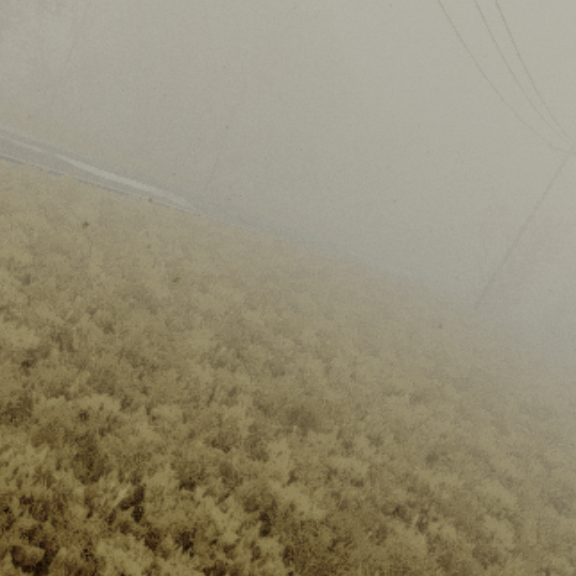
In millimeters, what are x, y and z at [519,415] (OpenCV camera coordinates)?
(6232, 3575, 16114)

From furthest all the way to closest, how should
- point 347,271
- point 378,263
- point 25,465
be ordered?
point 378,263
point 347,271
point 25,465

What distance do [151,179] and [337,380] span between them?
20387 mm

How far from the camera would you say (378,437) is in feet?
34.0

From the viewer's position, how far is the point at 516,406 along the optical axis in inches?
684

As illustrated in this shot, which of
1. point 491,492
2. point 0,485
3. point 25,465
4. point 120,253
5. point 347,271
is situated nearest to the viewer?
point 0,485

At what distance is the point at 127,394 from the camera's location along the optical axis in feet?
24.5

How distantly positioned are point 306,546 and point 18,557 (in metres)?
2.89

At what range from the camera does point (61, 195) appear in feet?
50.7

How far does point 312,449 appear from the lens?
8.07 m

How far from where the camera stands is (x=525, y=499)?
34.0 ft

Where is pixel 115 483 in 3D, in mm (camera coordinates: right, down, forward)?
(-1747, 1983, 5447)

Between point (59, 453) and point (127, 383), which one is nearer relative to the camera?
point (59, 453)

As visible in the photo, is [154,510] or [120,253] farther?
[120,253]

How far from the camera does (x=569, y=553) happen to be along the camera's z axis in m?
8.78

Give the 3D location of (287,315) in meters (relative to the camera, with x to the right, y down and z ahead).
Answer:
(-0.09, 0.80, 15.33)

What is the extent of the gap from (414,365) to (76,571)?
13.3 m

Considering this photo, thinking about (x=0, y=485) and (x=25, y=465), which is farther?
(x=25, y=465)

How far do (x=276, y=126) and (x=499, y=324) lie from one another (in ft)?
95.7

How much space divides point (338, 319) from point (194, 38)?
29.6 meters
